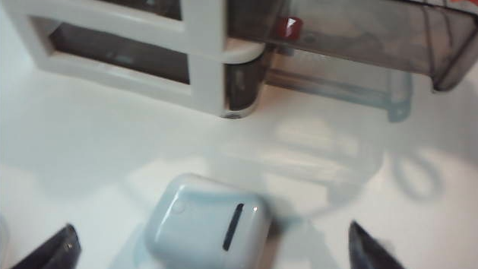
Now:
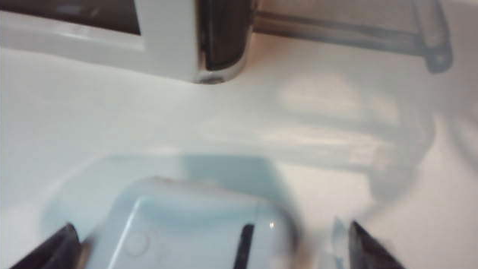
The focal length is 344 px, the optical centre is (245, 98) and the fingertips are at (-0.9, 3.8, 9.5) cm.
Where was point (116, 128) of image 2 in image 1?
[169, 142]
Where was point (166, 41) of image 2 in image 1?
[205, 91]
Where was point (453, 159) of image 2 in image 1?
[390, 183]
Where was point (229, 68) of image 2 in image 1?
[244, 109]
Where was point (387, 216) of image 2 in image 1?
[334, 215]
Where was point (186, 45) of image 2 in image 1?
[217, 95]
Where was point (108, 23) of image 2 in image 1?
[170, 76]
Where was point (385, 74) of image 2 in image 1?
[355, 121]
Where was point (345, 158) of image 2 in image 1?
[314, 175]
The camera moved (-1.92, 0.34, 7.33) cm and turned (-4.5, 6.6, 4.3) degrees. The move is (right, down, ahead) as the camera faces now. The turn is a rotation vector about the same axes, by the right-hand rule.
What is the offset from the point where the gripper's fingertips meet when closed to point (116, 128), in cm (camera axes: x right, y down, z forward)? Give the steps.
Same point in image 1: (169, 142)
Lens distortion: small, but the parallax is too slight for a reliable depth
Depth by eye: about 13.2 cm
Right of the camera = (x - centre x) * depth / focal length = (116 - 245) * 13.2 / 344 = -5.0 cm
Down from the camera = (y - centre y) * depth / focal length = (128 - 98) * 13.2 / 344 = 1.2 cm
Offset = (right, down, depth) - fingertips = (-5.0, 1.2, 13.2) - (-0.9, 3.8, 9.5) = (-4.1, -2.6, 3.7) cm
Between the fingers? no
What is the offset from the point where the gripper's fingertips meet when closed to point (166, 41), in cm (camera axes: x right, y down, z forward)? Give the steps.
Same point in image 1: (205, 91)
Lens distortion: small
Without the rotation = (205, 91) rotated by (4.5, -6.6, -4.3) degrees = (162, 68)
Parallax in y = 68 - 41 = 27 px
Pixels from centre = 68 - 98 = -30 px
Depth = (focal length * move down - pixels from centre * move ahead) / parallax = (344 * 0.34 - (-30) * 7.33) / 27 = (116.96 - (-219.9)) / 27 = 336.86 / 27 = 12.5 cm
Right of the camera = (x - centre x) * depth / focal length = (166 - 245) * 12.5 / 344 = -2.9 cm
Down from the camera = (y - centre y) * depth / focal length = (41 - 98) * 12.5 / 344 = -2.1 cm
Offset = (right, down, depth) - fingertips = (-2.9, -2.1, 12.5) - (-0.9, 3.8, 9.5) = (-2.0, -5.9, 3.0) cm
Between the fingers? no
